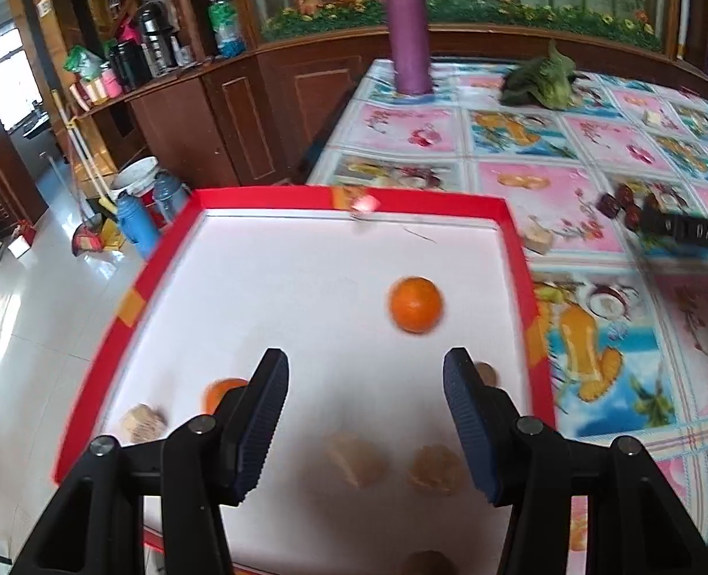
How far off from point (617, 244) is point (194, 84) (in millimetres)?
1431

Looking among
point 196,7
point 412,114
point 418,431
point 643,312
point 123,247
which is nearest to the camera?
point 418,431

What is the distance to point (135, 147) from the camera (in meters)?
1.66

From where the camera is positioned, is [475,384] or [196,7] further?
[196,7]

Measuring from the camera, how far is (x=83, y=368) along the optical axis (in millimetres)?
1155

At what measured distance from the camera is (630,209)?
247 mm

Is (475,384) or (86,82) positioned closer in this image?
(475,384)

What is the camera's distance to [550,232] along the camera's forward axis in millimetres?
243

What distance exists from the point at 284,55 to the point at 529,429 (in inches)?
57.87

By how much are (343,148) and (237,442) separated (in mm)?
349

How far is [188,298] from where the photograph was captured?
243mm

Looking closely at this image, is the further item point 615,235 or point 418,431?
point 615,235

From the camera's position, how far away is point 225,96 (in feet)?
3.99

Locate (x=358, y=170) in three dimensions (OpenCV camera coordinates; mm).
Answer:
(4, -117, 343)

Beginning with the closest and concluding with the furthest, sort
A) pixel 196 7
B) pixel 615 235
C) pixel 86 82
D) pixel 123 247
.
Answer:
pixel 615 235 < pixel 196 7 < pixel 86 82 < pixel 123 247

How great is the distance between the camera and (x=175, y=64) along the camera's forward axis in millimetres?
1244

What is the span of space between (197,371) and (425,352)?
14.0 cm

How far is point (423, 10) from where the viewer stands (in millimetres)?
392

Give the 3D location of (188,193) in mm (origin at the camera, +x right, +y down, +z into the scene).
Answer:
(-751, -414, 1447)

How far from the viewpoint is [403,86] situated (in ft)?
1.60

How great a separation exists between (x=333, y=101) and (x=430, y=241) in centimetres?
127.0

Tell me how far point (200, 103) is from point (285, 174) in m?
0.55

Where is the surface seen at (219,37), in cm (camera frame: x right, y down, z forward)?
(-54.5, -97.7, 107.8)
